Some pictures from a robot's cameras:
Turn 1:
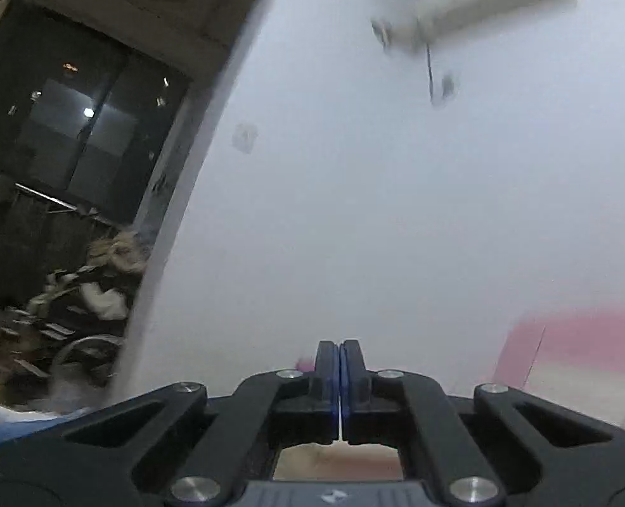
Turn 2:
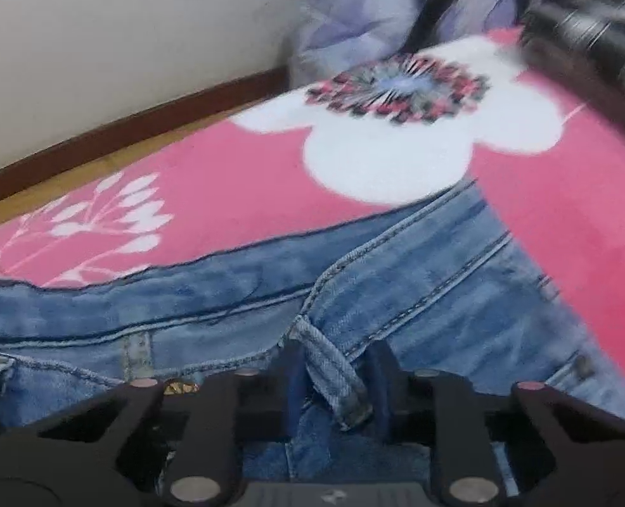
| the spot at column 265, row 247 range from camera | 0.2 m |
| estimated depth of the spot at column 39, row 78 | 0.8 m |
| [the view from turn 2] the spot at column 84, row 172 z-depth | 1.0 m |
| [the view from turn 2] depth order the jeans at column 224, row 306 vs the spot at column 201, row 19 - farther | The spot at column 201, row 19 |
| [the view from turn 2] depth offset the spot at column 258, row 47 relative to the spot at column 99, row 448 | 0.9 m |
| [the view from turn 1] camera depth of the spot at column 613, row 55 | 1.2 m |
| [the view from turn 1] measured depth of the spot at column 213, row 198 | 1.6 m |
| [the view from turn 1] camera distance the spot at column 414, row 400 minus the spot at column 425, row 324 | -1.4 m |
